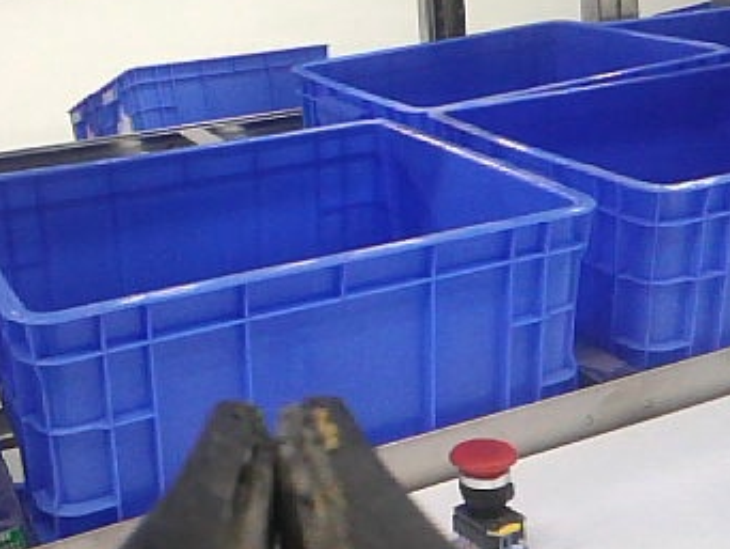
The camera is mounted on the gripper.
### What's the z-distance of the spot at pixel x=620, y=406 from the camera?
About 83.3cm.

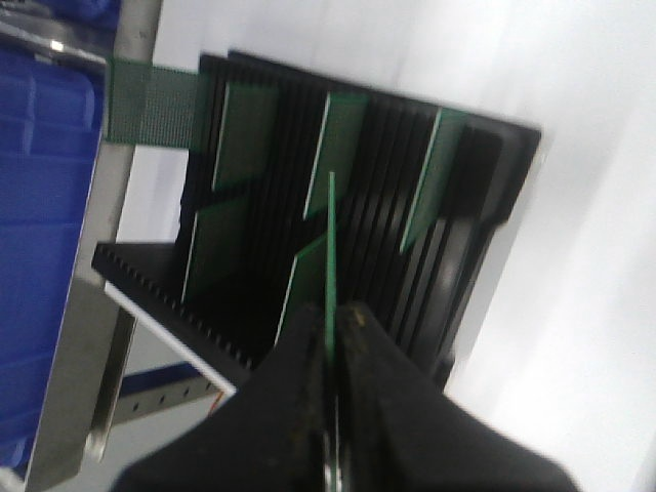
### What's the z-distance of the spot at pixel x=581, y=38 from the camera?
About 27.4cm.

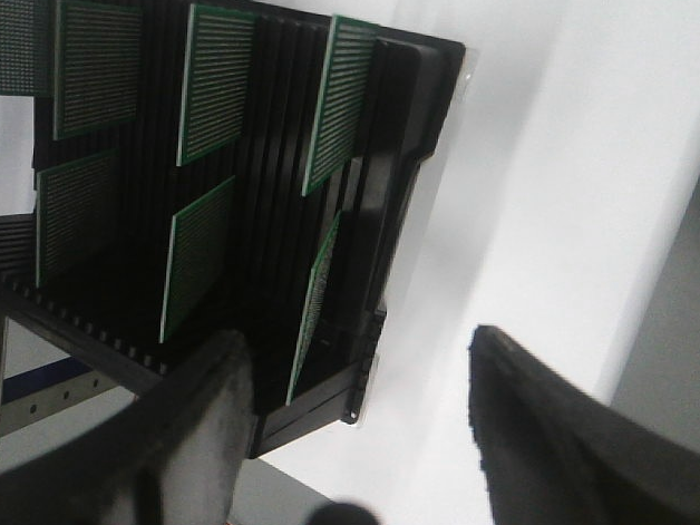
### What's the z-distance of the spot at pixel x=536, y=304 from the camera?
About 26.0cm.

